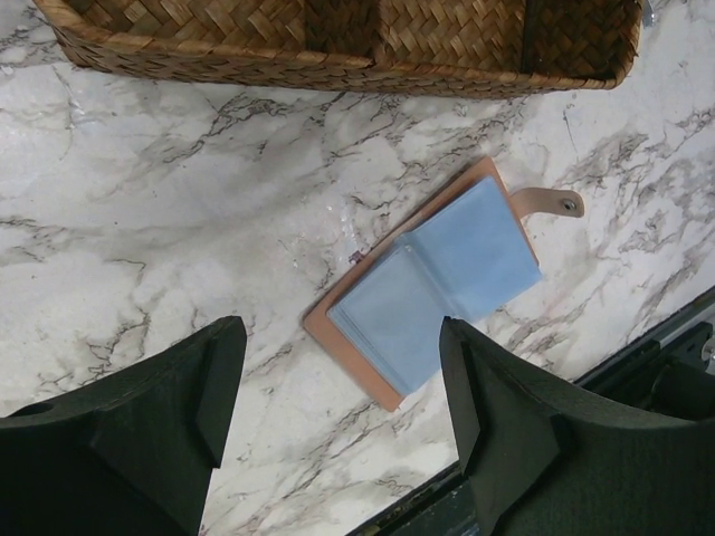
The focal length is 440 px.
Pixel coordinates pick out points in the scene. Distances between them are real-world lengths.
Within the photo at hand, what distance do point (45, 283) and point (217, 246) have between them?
0.078m

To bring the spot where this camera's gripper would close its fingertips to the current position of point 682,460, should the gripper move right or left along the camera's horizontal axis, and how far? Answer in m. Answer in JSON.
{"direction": "right", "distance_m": 0.039}

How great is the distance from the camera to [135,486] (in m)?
0.079

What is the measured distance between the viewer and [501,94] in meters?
0.262

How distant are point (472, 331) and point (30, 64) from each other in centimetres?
20.1

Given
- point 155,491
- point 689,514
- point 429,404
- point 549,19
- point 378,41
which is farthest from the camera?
point 429,404

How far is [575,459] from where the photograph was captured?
59 millimetres

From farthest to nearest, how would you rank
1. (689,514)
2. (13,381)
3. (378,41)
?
(13,381), (378,41), (689,514)

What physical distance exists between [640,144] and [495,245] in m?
0.196

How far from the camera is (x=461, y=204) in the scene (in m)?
0.275

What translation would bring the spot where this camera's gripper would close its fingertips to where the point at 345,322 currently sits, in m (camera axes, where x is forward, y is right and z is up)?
(0.120, -0.003, -0.011)

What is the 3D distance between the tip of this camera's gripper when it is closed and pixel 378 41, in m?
0.108

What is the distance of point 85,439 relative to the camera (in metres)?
0.065

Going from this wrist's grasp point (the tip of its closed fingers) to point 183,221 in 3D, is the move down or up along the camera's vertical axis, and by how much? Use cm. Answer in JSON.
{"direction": "up", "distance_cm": 4.5}

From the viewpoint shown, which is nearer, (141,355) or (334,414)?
(141,355)

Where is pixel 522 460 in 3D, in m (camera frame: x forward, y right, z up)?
(0.079, 0.029, -0.034)

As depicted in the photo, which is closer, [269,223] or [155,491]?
[155,491]

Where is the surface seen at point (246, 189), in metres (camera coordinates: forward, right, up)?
(0.229, -0.060, 0.044)

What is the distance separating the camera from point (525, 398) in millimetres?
80

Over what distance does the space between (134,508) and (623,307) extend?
465mm

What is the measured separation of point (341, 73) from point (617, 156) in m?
0.294

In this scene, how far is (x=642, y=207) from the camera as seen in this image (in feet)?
1.317

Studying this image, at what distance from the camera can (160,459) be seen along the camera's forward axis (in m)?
0.089

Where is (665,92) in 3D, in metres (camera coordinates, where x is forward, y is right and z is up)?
(0.372, 0.261, 0.156)

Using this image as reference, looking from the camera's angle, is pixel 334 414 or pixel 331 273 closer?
pixel 331 273

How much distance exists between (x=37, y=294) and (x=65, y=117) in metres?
0.080

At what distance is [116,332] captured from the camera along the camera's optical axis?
21.8 centimetres
